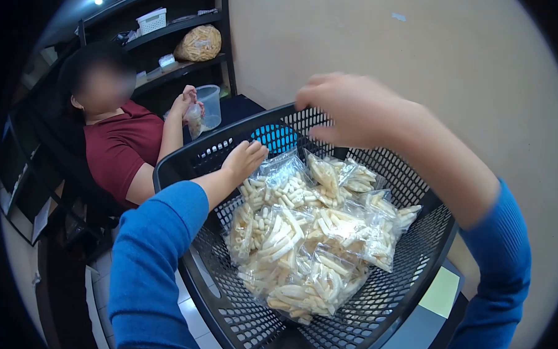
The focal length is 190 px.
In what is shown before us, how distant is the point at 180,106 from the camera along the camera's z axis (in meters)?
0.466

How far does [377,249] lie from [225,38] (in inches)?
54.08

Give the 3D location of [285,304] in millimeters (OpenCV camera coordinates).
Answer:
(9, 250, 306)

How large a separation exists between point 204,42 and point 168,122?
761 mm

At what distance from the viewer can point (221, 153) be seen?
385mm

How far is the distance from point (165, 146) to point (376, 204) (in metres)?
0.579

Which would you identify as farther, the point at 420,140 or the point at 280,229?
the point at 280,229

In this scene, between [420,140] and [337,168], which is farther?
[337,168]

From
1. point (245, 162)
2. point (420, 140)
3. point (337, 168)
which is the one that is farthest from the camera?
point (337, 168)

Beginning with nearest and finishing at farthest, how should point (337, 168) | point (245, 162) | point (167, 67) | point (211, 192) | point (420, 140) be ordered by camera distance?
point (420, 140)
point (211, 192)
point (245, 162)
point (337, 168)
point (167, 67)

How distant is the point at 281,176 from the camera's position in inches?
18.46

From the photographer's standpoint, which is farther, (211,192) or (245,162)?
(245,162)

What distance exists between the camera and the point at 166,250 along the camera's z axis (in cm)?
14.2

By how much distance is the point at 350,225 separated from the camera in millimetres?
352

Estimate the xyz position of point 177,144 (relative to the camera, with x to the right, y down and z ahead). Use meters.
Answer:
(-0.281, -0.087, 0.467)

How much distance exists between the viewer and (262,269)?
36.3 cm

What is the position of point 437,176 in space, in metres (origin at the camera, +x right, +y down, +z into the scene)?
(0.117, 0.000, 0.106)

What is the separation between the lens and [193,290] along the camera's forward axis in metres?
0.160

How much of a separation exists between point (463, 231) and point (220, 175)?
31.5 centimetres

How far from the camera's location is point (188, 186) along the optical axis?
0.737 ft

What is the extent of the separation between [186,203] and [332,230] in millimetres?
276

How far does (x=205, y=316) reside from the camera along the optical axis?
14.1 centimetres

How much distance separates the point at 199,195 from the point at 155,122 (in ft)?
1.518
